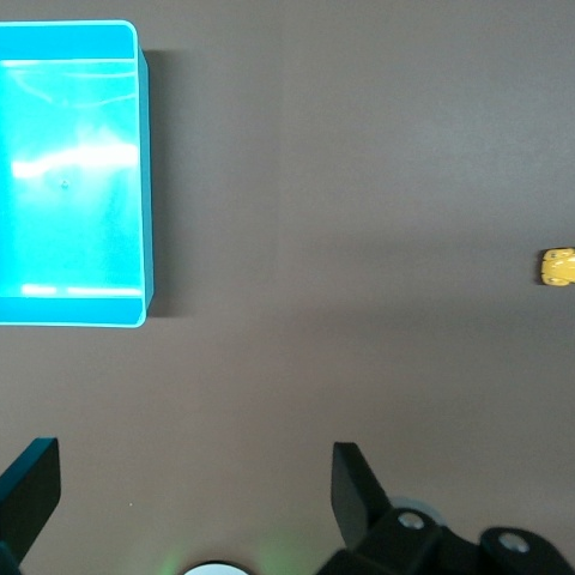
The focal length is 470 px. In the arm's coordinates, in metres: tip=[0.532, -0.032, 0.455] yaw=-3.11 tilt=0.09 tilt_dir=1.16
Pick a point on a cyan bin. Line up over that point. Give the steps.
Cyan bin: pixel (144, 180)
Going straight down, the gripper lands at: (231, 280)
Offset right in the image ≈ -0.096 m
Offset up in the image ≈ 0.127 m
Image right, in the arm's axes = (cos(yaw), sin(yaw)) = (cos(-3.11), sin(-3.11)) = (-1.000, -0.032)
Image up, in the arm's axes = (-sin(yaw), cos(yaw)) = (0.032, -1.000)
Move = offset right * image right + offset up * image up = -0.096 * (-1.000, -0.032) + 0.127 * (0.032, -1.000) = (0.100, -0.124) m
Target = tip + move = (0.532, -0.032) + (0.100, -0.124) = (0.632, -0.156) m
Distance to move = sqrt(0.100^2 + (-0.124)^2) = 0.159 m
Lined up before the move (within 0.02 m)? 0.159 >= 0.02, so no
